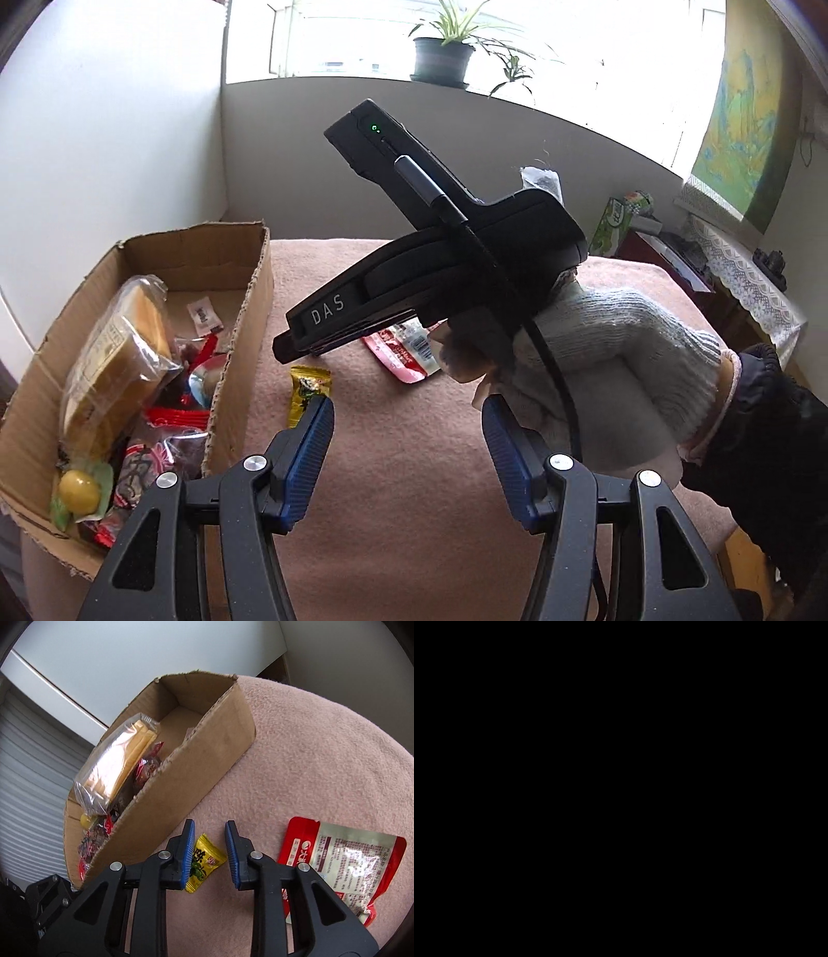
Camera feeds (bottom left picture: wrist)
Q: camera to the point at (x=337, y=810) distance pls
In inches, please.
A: 3.4 inches
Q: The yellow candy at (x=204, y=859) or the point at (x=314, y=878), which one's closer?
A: the point at (x=314, y=878)
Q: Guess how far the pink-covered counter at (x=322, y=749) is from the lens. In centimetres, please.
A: 10.5 centimetres
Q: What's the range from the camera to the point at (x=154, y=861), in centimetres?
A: 7.0 centimetres
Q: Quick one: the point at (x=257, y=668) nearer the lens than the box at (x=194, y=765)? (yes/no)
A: no
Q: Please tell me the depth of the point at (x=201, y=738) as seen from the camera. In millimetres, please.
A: 92 millimetres
